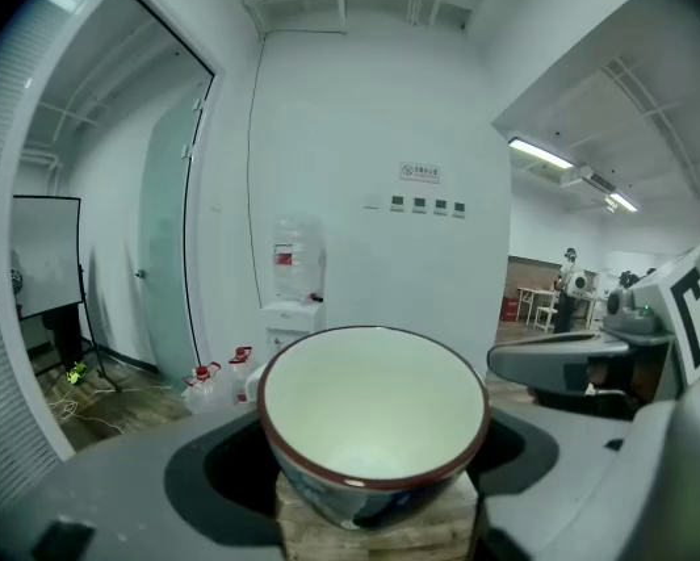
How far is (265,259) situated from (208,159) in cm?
74.5

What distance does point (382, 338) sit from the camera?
3.99 inches

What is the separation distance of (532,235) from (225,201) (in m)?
4.822

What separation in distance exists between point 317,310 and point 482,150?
1551mm

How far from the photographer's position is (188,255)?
98.6cm

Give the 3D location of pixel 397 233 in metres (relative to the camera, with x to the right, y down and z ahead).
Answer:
(0.288, -0.296, 1.191)

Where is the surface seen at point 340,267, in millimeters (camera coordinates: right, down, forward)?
(-57, -82, 1228)

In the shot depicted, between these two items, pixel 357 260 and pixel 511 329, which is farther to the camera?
pixel 511 329

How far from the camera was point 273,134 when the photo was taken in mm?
1169

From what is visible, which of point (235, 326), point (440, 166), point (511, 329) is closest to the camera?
point (440, 166)

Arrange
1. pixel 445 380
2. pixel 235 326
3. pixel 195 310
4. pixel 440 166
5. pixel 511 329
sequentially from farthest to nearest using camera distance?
pixel 511 329, pixel 235 326, pixel 440 166, pixel 195 310, pixel 445 380

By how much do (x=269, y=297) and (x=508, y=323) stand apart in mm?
4259

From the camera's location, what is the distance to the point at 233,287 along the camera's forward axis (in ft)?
4.143

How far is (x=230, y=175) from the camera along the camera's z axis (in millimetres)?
1196

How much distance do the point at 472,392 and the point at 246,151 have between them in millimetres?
1639

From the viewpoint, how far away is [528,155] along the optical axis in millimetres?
2401

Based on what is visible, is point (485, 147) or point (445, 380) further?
point (485, 147)

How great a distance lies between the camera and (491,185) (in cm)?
112.3

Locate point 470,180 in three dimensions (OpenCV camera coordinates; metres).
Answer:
(0.793, -0.694, 1.131)

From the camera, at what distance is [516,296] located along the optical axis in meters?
3.377

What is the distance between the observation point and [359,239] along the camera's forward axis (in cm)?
120.8

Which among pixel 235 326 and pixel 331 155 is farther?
pixel 235 326

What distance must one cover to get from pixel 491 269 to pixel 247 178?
1.763 meters
